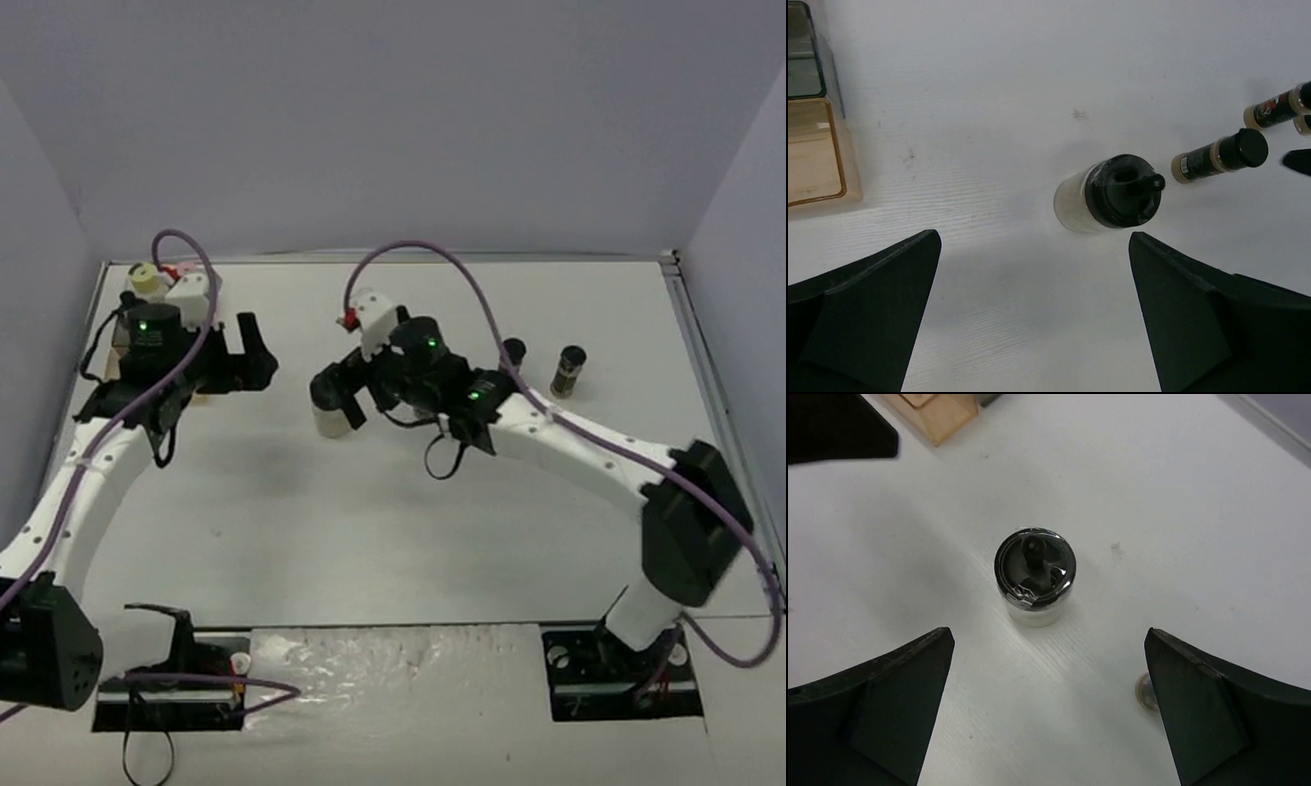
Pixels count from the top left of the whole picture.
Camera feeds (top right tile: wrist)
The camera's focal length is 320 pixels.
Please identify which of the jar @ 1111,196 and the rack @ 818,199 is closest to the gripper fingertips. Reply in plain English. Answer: the jar
